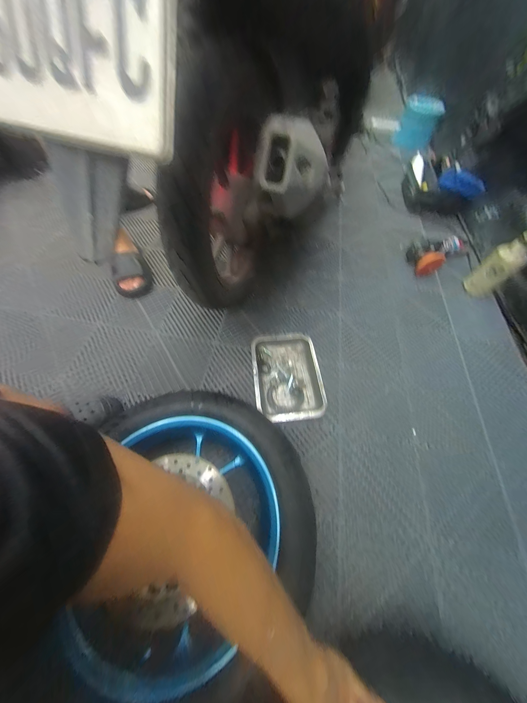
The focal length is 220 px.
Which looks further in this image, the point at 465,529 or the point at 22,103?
the point at 465,529

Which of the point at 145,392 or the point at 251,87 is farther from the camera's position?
the point at 145,392

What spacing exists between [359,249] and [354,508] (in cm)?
95.3

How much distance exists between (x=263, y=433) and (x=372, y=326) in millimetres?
557

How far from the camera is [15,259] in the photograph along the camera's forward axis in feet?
2.88

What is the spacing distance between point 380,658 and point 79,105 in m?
0.86

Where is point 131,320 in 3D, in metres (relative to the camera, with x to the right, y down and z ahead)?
(-0.439, -0.102, 0.746)

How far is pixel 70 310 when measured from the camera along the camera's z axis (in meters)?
0.75

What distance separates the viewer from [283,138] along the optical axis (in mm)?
307

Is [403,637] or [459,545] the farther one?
[459,545]

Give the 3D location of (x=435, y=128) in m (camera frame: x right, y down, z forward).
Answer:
(1.040, -1.349, 1.353)

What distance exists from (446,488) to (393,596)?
0.27 meters

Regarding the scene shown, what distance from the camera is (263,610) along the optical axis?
0.708ft

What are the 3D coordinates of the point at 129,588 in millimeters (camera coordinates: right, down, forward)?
(-96, 169, 160)

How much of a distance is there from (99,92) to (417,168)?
146.4 centimetres

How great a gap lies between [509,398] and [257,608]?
34.46 inches

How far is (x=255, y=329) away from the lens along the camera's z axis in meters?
0.75

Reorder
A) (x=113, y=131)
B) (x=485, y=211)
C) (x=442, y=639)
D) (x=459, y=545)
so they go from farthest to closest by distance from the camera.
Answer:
(x=485, y=211) > (x=459, y=545) > (x=442, y=639) > (x=113, y=131)

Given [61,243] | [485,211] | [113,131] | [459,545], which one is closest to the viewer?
[113,131]

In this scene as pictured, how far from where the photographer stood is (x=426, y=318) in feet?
2.63

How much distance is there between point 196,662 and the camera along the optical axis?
1.065 ft

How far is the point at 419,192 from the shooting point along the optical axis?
3.572 feet

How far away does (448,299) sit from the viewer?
0.84 m
